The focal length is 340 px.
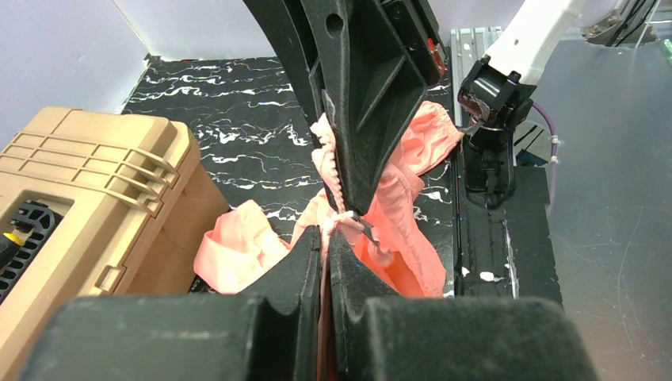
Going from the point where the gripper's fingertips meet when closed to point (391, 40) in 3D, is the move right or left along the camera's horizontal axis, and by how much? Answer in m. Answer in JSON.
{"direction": "right", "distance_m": 0.031}

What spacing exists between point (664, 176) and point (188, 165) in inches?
25.66

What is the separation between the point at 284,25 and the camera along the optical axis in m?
0.15

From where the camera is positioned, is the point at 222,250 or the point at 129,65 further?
the point at 129,65

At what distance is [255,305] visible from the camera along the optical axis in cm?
3.6

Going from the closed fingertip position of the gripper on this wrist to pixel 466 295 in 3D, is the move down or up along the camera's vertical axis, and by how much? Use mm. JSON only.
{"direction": "down", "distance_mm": 116}

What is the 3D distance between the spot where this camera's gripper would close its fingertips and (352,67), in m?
0.08

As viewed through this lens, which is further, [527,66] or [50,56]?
[50,56]

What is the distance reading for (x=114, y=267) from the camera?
1.123 feet

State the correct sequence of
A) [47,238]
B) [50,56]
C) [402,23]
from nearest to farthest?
[402,23] < [47,238] < [50,56]

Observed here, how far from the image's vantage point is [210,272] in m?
0.44

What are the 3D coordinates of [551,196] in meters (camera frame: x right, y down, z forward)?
(0.322, 0.004, 0.494)

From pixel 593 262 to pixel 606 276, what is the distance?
0.068 ft

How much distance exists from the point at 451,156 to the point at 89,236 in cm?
50.1

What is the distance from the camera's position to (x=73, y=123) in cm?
42.0

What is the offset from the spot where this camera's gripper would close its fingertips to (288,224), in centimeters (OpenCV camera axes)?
(-6.3, 3.0, 39.3)

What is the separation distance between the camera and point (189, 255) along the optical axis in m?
0.48

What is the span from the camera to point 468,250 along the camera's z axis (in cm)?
47.8

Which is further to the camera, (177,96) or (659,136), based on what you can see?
(177,96)

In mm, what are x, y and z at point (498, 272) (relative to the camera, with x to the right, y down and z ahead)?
(225, 105, 455)

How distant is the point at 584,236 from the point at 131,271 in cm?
56.3

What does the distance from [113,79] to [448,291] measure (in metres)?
0.82

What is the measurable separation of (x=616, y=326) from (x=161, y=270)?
556mm

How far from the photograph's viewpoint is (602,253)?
0.44 meters

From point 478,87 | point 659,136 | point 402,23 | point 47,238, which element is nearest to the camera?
point 402,23

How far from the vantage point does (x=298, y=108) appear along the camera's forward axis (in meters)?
0.68

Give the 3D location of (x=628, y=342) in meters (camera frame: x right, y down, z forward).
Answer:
(0.343, 0.170, 0.389)
